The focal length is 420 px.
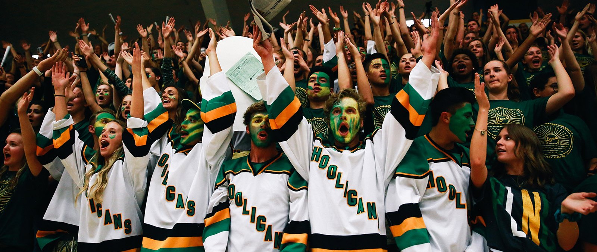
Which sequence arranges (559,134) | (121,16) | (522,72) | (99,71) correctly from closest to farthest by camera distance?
(559,134) → (522,72) → (99,71) → (121,16)

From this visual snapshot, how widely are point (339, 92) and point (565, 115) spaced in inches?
74.6

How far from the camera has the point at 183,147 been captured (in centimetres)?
355

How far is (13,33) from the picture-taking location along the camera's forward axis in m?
11.0

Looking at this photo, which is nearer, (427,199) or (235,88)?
(427,199)

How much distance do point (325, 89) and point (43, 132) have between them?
2.60 m

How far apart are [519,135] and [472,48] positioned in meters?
2.06

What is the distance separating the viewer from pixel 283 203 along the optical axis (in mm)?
3045

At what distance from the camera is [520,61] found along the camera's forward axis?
4.77 meters

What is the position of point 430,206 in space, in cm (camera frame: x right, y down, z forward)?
(89, 54, 282)

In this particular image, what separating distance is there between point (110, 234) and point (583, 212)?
326 centimetres

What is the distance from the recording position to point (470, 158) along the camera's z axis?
2832 millimetres

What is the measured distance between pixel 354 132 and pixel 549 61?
195 cm

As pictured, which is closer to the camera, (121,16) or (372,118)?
(372,118)

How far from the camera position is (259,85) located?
3041 mm

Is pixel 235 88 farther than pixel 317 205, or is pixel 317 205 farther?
pixel 235 88

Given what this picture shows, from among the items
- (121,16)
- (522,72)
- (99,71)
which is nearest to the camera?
(522,72)

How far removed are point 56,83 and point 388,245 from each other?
3236mm

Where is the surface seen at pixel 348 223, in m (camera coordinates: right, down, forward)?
(0.33, 0.64, 2.76)

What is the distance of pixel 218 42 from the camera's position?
3936 millimetres

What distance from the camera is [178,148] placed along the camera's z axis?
355 centimetres

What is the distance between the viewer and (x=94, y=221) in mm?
3381

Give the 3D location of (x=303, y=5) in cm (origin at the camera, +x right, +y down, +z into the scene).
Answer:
(12, -299, 1037)
